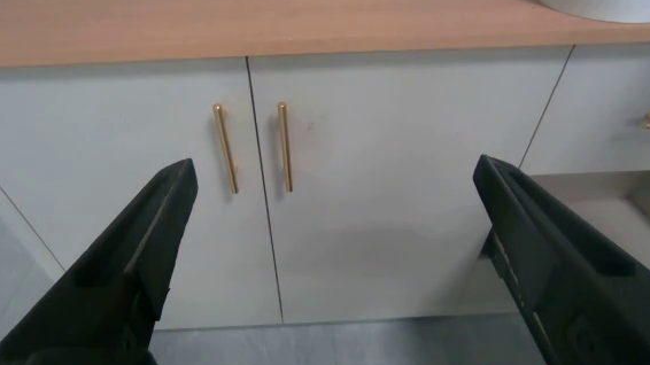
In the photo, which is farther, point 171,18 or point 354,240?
point 354,240

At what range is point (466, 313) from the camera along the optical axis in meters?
0.912

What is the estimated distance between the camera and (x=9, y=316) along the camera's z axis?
0.583 metres

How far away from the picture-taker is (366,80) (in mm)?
462

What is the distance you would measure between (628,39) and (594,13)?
5.3 centimetres

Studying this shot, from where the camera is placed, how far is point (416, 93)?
481mm

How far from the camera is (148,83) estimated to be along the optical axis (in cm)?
43.7

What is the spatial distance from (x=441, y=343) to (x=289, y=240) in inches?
21.53

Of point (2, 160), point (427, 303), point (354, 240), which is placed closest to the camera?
point (2, 160)

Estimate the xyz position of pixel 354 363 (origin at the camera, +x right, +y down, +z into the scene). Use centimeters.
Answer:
(7.0, 43.7, 89.5)

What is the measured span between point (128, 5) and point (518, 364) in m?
1.106

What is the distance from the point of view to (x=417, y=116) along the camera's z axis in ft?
1.661

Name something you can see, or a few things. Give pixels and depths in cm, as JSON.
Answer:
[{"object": "cabinet doors", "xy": [254, 194], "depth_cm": 57.6}]

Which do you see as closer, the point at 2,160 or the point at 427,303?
the point at 2,160

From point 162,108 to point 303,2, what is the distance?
241 millimetres

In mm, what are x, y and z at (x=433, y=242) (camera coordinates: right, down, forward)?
(201, 113, 702)

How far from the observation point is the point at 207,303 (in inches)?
30.99

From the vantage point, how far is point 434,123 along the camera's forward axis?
0.517 meters
